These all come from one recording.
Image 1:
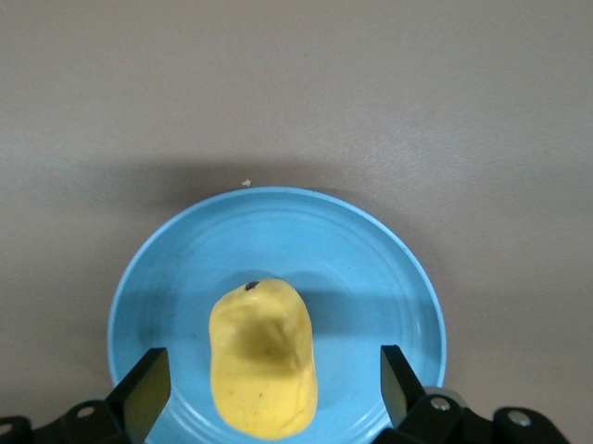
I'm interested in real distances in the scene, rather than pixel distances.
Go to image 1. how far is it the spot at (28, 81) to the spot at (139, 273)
Estimated: 134 mm.
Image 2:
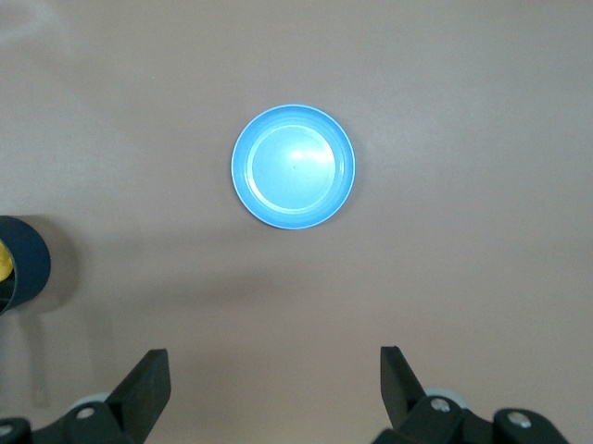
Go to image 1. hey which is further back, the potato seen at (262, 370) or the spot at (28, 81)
The spot at (28, 81).
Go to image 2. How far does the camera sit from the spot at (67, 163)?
Estimated at 599 mm.
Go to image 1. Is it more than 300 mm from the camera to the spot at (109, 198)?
No.
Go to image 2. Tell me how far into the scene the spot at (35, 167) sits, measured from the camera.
Somewhere near 601 mm.
